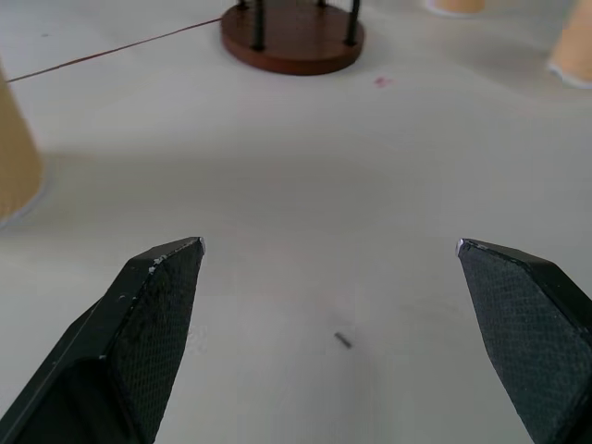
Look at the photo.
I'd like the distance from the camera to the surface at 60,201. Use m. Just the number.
0.149
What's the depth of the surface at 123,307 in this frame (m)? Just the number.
0.062
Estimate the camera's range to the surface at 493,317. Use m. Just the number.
0.084
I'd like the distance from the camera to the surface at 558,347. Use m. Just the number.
0.063
